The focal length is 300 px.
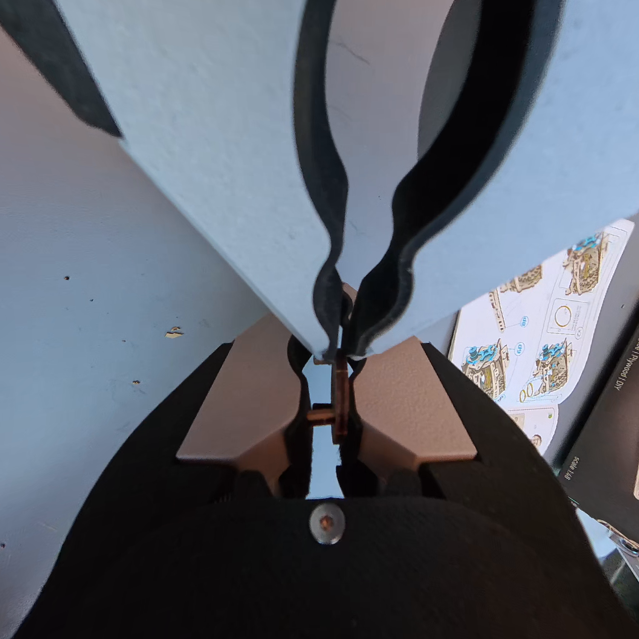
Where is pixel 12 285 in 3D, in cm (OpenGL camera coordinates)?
(-11.3, 1.3, -11.8)

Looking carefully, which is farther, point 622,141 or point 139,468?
point 139,468

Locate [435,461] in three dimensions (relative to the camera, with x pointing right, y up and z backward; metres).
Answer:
(0.025, -0.030, -0.063)

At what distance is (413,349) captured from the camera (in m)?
0.09

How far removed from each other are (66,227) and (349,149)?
119mm

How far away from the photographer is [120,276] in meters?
0.13

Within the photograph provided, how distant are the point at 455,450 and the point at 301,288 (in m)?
0.05

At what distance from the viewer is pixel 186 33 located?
0.03 meters

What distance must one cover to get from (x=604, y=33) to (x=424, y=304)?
3.5 cm

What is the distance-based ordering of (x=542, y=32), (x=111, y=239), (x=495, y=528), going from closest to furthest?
1. (x=542, y=32)
2. (x=495, y=528)
3. (x=111, y=239)

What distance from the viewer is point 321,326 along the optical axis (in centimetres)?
6.2

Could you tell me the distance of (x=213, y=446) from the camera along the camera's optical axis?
0.07 meters

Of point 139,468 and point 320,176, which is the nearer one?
point 320,176

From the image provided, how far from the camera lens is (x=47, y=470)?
5.68 inches

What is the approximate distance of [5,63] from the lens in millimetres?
98

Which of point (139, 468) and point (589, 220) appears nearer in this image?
point (589, 220)

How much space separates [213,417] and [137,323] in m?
0.08

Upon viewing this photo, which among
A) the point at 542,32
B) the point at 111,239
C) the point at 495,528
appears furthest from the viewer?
the point at 111,239

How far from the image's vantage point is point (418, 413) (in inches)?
2.87

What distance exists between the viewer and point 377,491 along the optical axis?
0.308 feet

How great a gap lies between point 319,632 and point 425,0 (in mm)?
204

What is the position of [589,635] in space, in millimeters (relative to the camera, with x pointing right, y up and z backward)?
(35, -41, -39)
